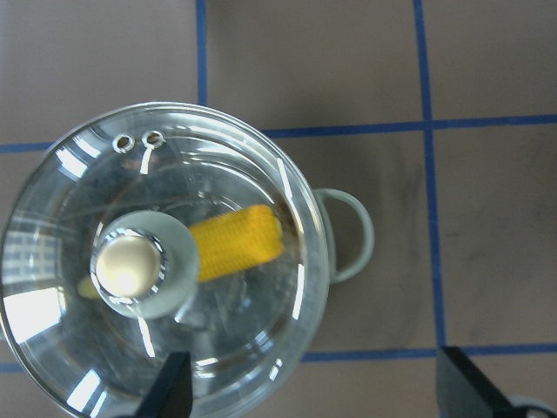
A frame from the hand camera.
Q1. Is the lid within a radius of 10 cm around the gripper fingertips?
A1. no

